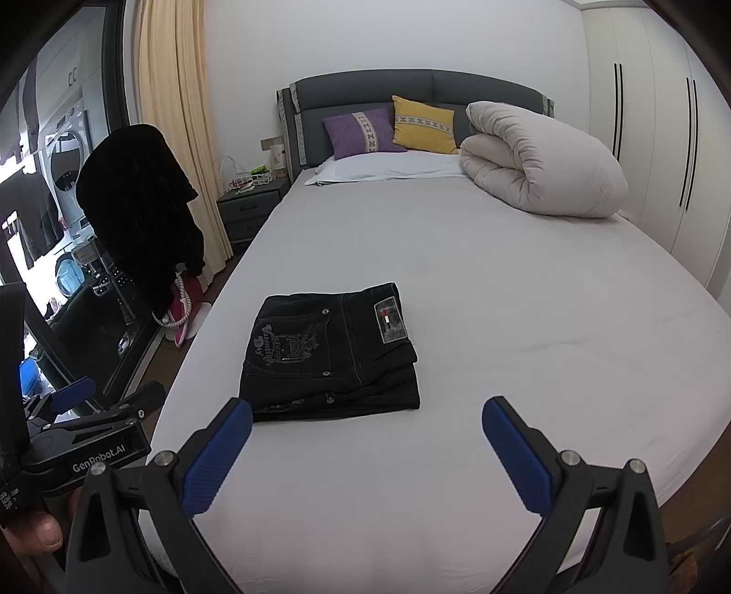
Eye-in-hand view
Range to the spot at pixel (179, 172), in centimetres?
About 110.1 cm from the camera.
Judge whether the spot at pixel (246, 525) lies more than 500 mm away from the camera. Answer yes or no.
No
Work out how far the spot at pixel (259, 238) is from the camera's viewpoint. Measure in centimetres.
About 87.2 cm.
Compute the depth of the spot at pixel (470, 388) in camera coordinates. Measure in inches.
Close to 14.9 in.
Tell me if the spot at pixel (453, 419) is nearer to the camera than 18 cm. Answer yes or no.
No
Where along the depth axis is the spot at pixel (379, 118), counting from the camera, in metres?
1.445 m from the camera.
